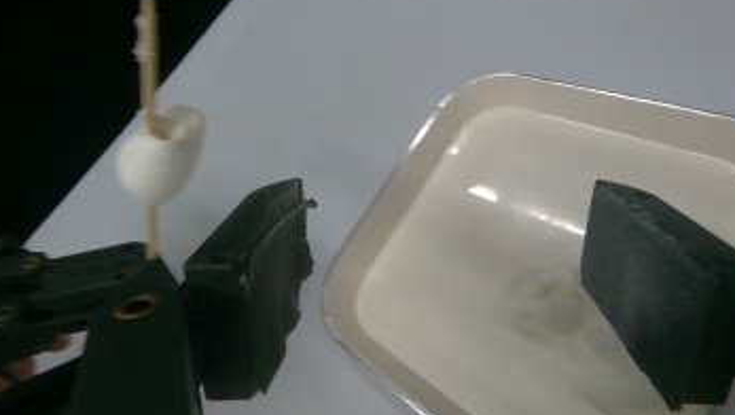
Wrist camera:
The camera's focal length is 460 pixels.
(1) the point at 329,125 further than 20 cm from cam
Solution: yes
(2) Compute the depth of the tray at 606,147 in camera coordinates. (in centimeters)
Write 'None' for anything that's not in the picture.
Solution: 19.5 cm
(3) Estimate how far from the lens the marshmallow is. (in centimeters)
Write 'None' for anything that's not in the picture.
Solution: 12.8 cm
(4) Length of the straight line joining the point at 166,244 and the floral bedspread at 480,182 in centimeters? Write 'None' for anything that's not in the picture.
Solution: None
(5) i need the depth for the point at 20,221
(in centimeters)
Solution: 65.0 cm
